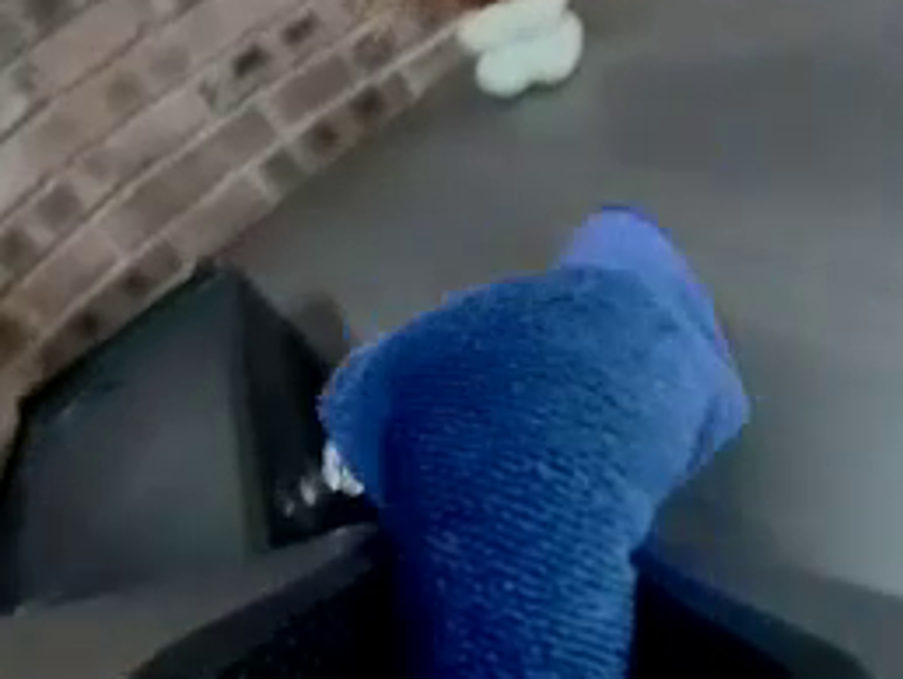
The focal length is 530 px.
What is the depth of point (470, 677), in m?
0.070
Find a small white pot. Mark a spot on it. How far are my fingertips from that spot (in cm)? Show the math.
Where the fingertips would meet: pixel (460, 522), depth ≈ 10.7 cm
Small white pot: pixel (526, 43), depth ≈ 43.1 cm
Forward = object depth − fingertip depth = 43.1 − 10.7 = 32.4 cm
Right of the fingertips ≈ 3.6 cm
Down from the fingertips ≈ -25.2 cm
Straight-line distance = √(forward² + right² + down²) = √(32.4² + 3.6² + (-25.2)²) = 41.2 cm
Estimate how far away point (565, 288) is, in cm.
9.6
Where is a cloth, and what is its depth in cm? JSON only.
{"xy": [516, 435], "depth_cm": 8.2}
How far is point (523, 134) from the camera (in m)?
0.397
